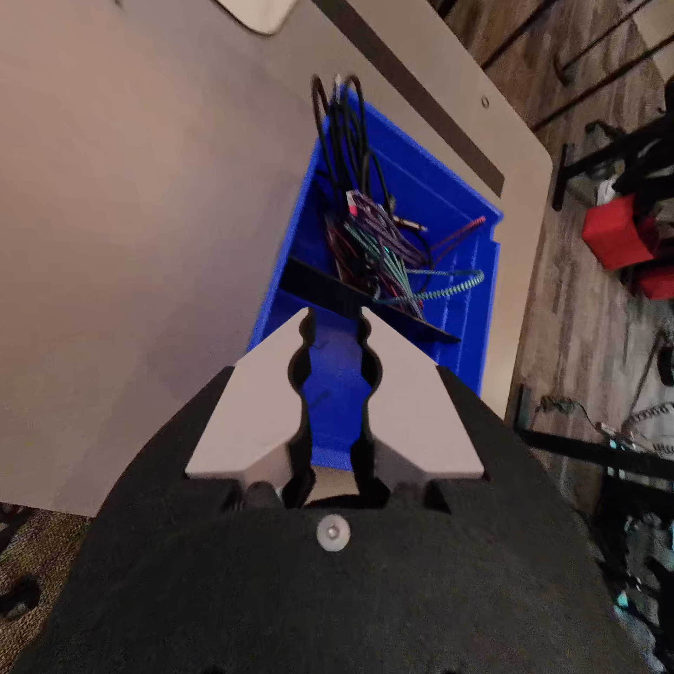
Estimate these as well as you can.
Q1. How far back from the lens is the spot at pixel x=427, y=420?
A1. 7.5cm

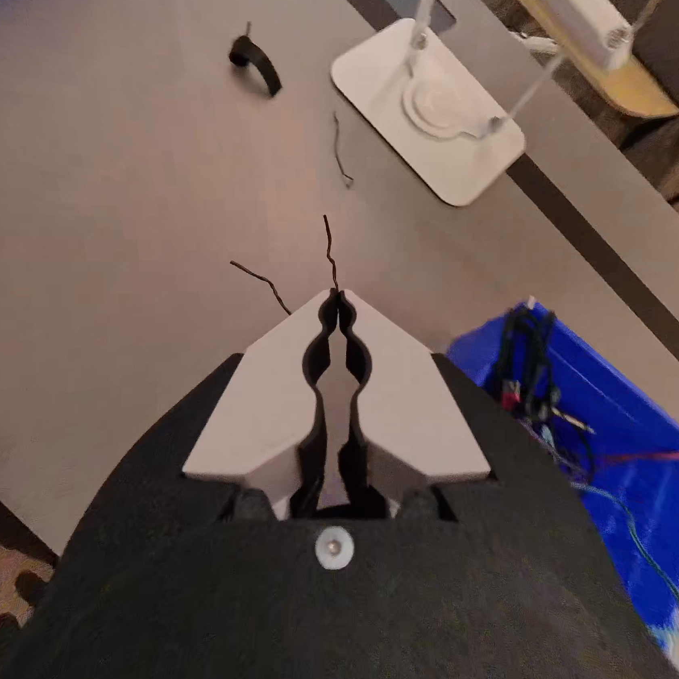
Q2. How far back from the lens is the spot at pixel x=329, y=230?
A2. 32.8cm

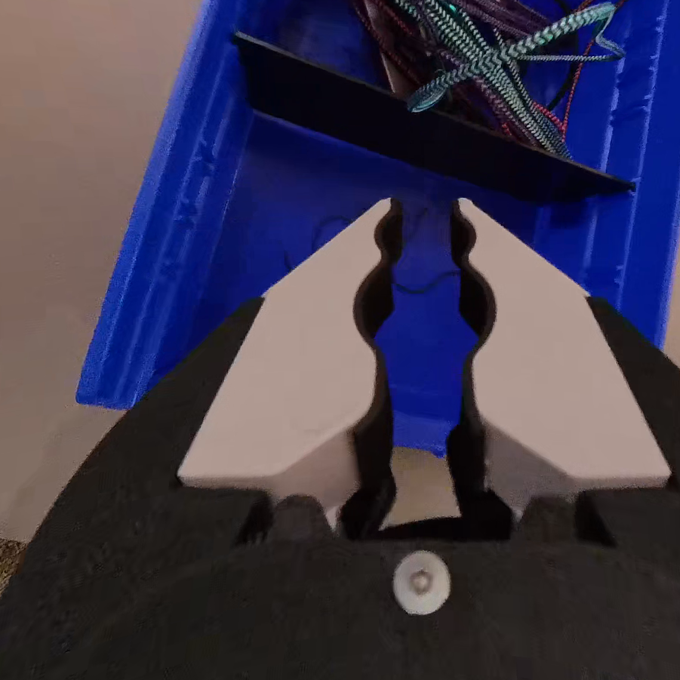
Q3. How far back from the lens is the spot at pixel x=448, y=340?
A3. 28.6cm

